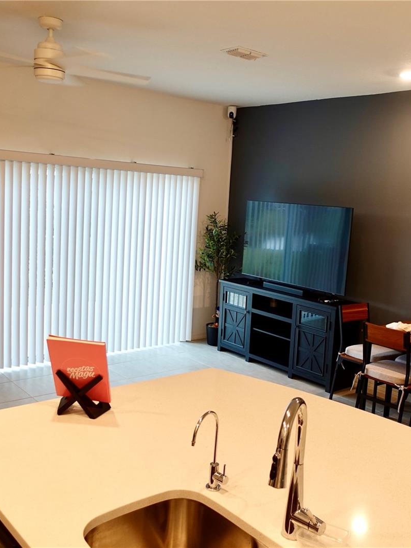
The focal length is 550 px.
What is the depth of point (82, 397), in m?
2.047
